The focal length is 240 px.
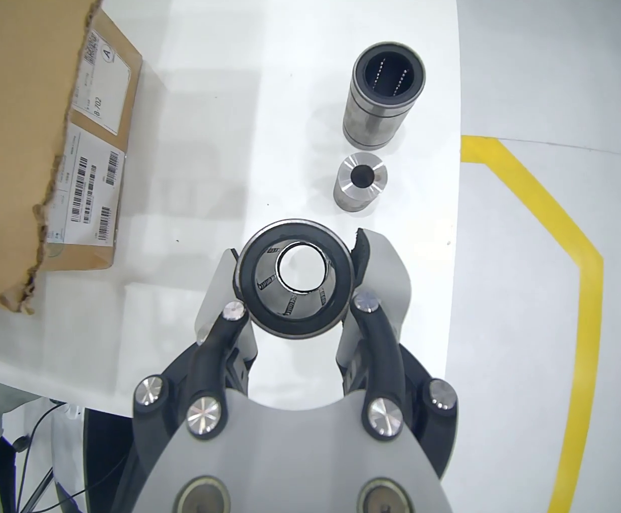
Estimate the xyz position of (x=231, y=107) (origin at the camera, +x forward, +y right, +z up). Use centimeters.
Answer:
(23.3, -8.2, 15.1)

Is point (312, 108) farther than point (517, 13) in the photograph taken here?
No

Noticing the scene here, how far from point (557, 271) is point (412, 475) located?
109.3 centimetres

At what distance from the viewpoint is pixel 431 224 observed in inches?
8.79

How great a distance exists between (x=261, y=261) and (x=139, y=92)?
0.278 metres

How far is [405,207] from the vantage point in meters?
0.225

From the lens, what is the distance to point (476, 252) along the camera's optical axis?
790 millimetres

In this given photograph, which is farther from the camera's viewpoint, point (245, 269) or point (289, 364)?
point (289, 364)

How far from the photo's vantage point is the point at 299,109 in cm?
23.0

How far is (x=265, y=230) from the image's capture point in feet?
0.323

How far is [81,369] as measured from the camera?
0.240m

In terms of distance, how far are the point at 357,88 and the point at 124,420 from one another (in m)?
0.754

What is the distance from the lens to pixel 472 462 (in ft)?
2.529

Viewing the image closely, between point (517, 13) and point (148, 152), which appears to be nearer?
point (148, 152)

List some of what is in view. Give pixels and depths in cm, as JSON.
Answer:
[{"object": "taller metal sleeve", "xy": [384, 101], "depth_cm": 15.8}, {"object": "black-rimmed metal sleeve", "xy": [296, 317], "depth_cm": 10.2}, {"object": "short metal cylinder", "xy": [360, 181], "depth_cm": 18.5}]

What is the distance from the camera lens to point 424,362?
0.223m

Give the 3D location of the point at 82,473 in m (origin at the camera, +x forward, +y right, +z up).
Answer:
(0.456, -0.502, -0.479)

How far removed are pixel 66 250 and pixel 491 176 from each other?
1057 mm
